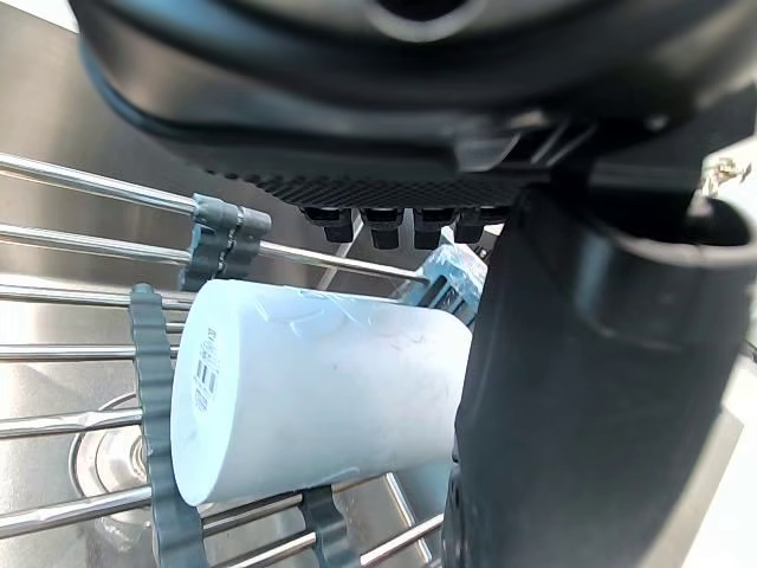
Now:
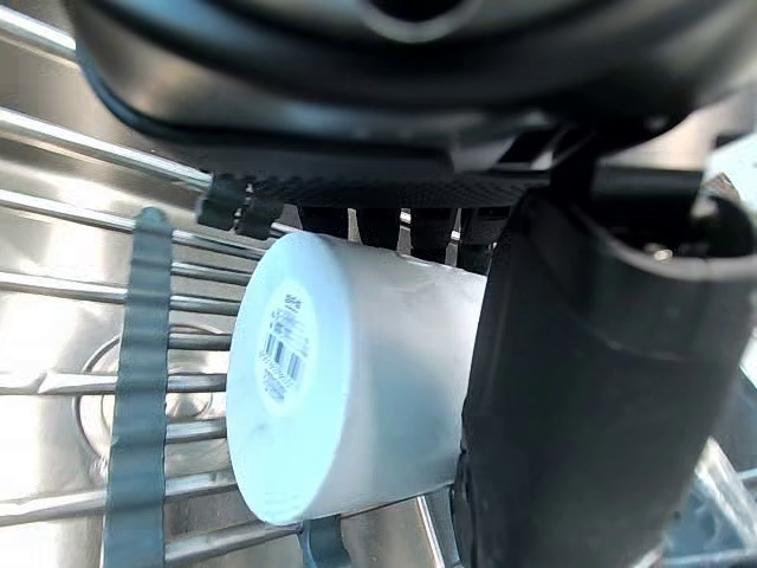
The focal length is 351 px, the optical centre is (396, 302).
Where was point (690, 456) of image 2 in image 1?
on the gripper
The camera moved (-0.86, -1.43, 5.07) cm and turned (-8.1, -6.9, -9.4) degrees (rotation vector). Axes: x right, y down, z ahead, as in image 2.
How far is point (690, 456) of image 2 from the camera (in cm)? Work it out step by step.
Same point in image 1: it moves with the camera, so can't triangulate
Depth ~ 4.9 cm
